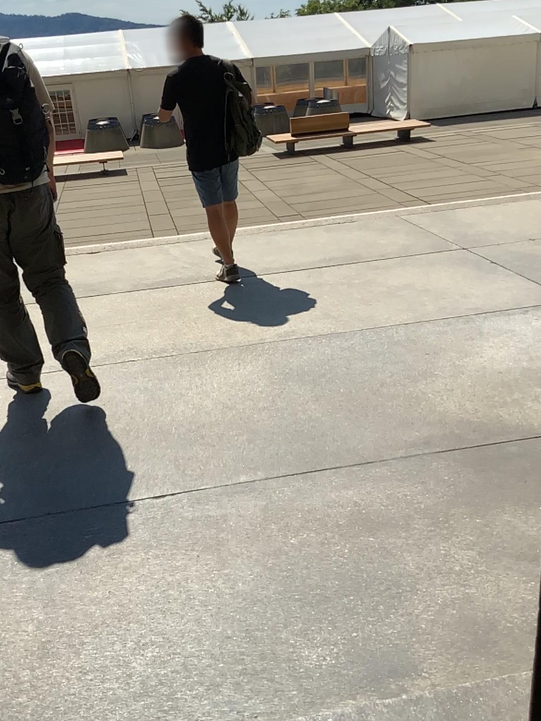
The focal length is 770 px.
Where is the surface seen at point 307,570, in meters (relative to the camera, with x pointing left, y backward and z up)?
(-0.10, -2.22, -0.60)

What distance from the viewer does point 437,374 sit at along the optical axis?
347cm

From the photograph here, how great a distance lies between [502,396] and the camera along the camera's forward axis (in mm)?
3183

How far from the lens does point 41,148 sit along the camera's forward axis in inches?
119

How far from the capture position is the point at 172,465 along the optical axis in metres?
2.89

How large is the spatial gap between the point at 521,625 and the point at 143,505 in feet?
4.11

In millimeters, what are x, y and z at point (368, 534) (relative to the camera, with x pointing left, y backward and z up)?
(-299, -2372, -530)

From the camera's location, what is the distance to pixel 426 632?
195 cm

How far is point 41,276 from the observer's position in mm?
3337

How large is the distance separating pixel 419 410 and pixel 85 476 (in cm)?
134

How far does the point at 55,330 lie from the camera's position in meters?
3.36

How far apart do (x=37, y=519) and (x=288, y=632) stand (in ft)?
3.35

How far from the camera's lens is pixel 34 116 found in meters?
2.96

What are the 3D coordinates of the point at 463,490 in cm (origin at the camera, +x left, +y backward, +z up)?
(-63, -255, -42)

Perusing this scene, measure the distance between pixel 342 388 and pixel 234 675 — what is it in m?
1.75

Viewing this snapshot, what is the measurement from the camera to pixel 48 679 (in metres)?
1.89

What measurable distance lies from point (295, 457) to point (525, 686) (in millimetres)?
1261
